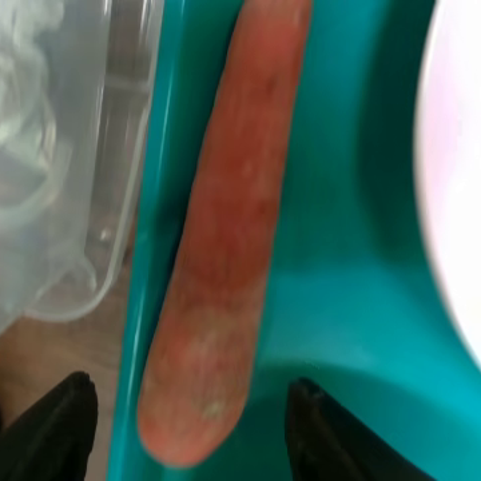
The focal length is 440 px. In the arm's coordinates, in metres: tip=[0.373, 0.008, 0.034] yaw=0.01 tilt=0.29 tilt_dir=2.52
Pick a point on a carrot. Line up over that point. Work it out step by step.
Carrot: pixel (195, 386)
Going straight down, the gripper lands at: (198, 369)
Gap right in the picture: about 0.000 m
Gap up in the picture: about -0.005 m
Picture right, in the arm's axes = (cos(yaw), sin(yaw)) = (cos(0.01), sin(0.01)) = (1.000, 0.010)
Picture up, in the arm's axes = (-sin(yaw), cos(yaw)) = (-0.010, 1.000)
Move = gap right * picture right + gap up * picture up = 0.000 * (1.000, 0.010) + (-0.005) * (-0.010, 1.000) = (0.000, -0.005) m
Target = tip + move = (0.373, 0.008) + (0.000, -0.005) = (0.373, 0.003) m
Length of the move = sqrt(0.000^2 + (-0.005)^2) = 0.005 m
Already lined up (within 0.02 m)? 0.005 < 0.02, so yes
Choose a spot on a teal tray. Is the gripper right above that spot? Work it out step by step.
Teal tray: pixel (358, 333)
Going straight down, the gripper lands at: (198, 369)
Gap right in the picture: about 0.040 m
Gap up in the picture: about 0.001 m
Picture right, in the arm's axes = (cos(yaw), sin(yaw)) = (cos(0.01), sin(0.01)) = (1.000, 0.010)
Picture up, in the arm's axes = (-sin(yaw), cos(yaw)) = (-0.010, 1.000)
Move = gap right * picture right + gap up * picture up = 0.040 * (1.000, 0.010) + 0.001 * (-0.010, 1.000) = (0.040, 0.001) m
Target = tip + move = (0.373, 0.008) + (0.040, 0.001) = (0.413, 0.009) m
Length of the move = sqrt(0.040^2 + 0.001^2) = 0.040 m
Lined up (within 0.02 m)? 0.040 >= 0.02, so no
